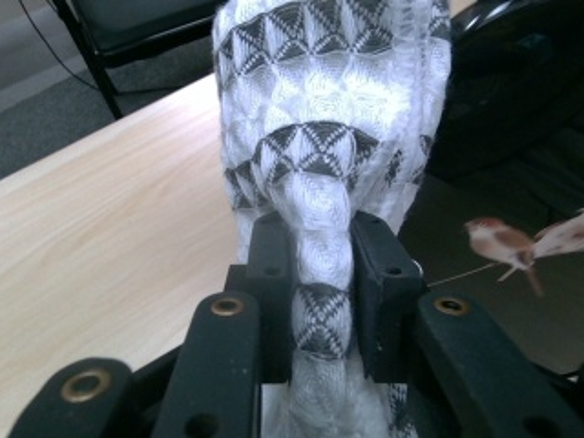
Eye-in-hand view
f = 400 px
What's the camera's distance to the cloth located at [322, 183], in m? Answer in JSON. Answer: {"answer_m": 0.090}
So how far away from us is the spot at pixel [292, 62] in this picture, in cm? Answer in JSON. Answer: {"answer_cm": 9.7}
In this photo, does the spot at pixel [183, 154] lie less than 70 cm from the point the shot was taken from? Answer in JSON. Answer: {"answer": true}
